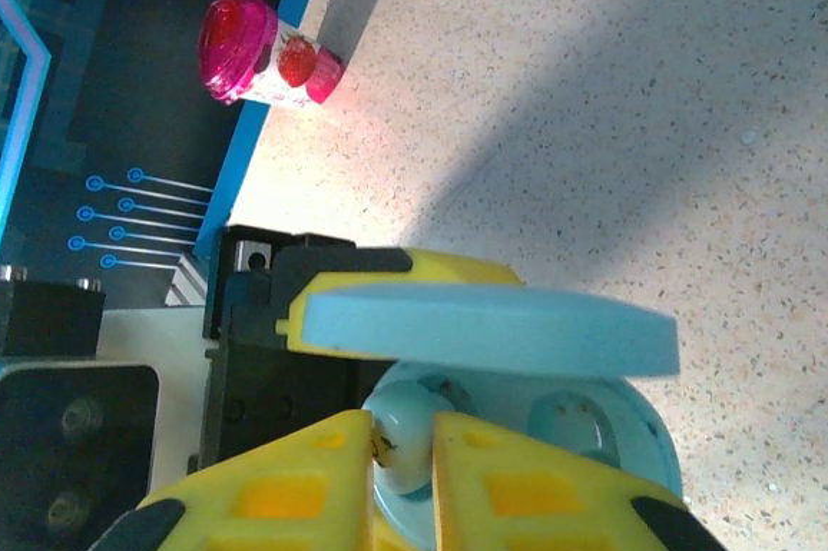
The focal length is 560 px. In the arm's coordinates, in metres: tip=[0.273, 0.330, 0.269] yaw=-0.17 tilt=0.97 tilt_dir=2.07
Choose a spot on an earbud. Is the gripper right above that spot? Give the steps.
Earbud: pixel (400, 450)
Going straight down, the gripper lands at: (404, 440)
Gap right in the image ~ 0.000 m
Gap up in the image ~ -0.001 m
Image right, in the arm's axes = (cos(yaw), sin(yaw)) = (cos(-0.17), sin(-0.17)) = (0.986, -0.169)
Image up, in the arm's axes = (-sin(yaw), cos(yaw)) = (0.169, 0.986)
Move = gap right * image right + gap up * image up = 0.000 * (0.986, -0.169) + (-0.001) * (0.169, 0.986) = (0.000, -0.001) m
Goal = tip + move = (0.273, 0.330) + (0.000, -0.001) = (0.273, 0.329) m
Length of the move = sqrt(0.000**2 + (-0.001)**2) = 0.001 m
Lined up (within 0.02 m)? 0.001 < 0.02, so yes
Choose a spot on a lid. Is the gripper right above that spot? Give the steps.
Lid: pixel (487, 331)
Going straight down, the gripper lands at: (404, 440)
Gap right in the image ~ 0.027 m
Gap up in the image ~ 0.016 m
Image right, in the arm's axes = (cos(yaw), sin(yaw)) = (cos(-0.17), sin(-0.17)) = (0.986, -0.169)
Image up, in the arm's axes = (-sin(yaw), cos(yaw)) = (0.169, 0.986)
Move = gap right * image right + gap up * image up = 0.027 * (0.986, -0.169) + 0.016 * (0.169, 0.986) = (0.029, 0.011) m
Goal = tip + move = (0.273, 0.330) + (0.029, 0.011) = (0.302, 0.341) m
Length of the move = sqrt(0.029**2 + 0.011**2) = 0.031 m
Lined up (within 0.02 m)? 0.031 >= 0.02, so no
